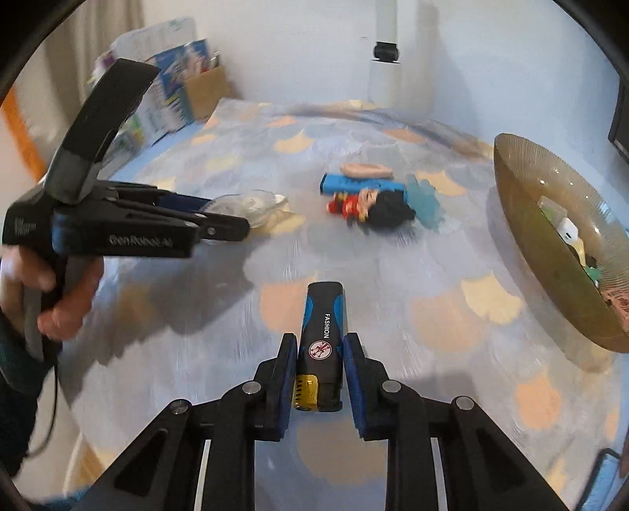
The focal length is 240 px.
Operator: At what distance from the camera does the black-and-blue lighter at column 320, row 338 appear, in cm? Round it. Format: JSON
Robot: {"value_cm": 12}
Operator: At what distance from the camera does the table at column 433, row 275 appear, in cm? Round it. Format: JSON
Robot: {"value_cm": 16}
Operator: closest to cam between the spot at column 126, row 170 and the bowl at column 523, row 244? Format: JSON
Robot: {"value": "bowl at column 523, row 244"}
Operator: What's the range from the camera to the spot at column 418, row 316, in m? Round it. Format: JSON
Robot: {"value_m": 0.15}
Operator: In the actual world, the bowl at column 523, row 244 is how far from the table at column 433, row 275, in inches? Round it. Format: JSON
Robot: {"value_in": 3}
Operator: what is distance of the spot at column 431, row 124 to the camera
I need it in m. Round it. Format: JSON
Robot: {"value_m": 0.26}
